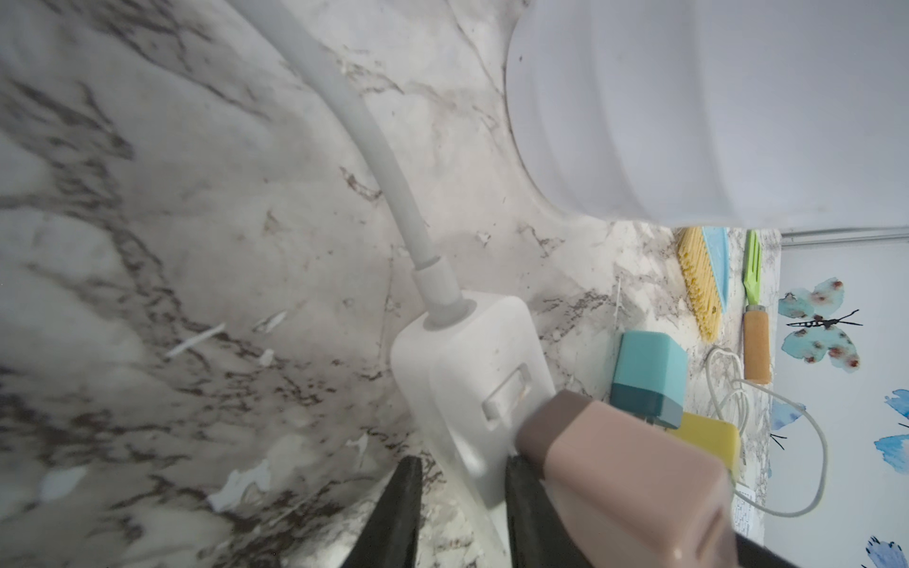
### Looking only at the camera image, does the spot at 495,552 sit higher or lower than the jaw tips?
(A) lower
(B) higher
(A) lower

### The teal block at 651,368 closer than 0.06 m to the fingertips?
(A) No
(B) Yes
(A) No

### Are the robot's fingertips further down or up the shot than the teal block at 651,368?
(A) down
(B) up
(A) down

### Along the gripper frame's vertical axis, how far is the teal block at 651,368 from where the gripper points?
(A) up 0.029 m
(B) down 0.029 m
(B) down 0.029 m

